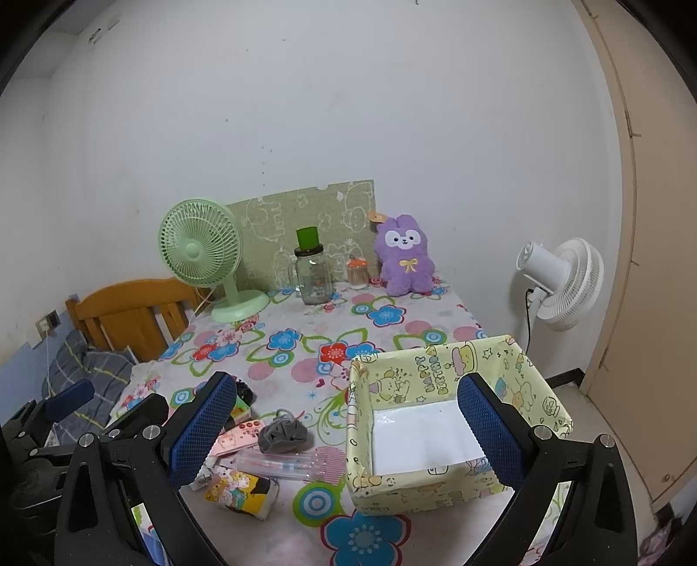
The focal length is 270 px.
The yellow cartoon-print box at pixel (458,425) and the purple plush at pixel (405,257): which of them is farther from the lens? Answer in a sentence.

Depth comparison of the yellow cartoon-print box at pixel (458,425) and the purple plush at pixel (405,257): the farther is the purple plush.

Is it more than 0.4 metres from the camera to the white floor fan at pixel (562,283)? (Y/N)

Y

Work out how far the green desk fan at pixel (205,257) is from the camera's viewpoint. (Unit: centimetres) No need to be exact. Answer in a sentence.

The depth of the green desk fan at pixel (205,257) is 53 centimetres.

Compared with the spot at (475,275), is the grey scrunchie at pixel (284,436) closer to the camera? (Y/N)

Y

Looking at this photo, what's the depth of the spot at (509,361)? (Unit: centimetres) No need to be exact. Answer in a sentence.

The camera sees the spot at (509,361) at a depth of 26 centimetres.

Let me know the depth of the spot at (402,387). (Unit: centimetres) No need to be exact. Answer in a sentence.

Relative to the camera, the spot at (402,387) sits at a depth of 30 centimetres.

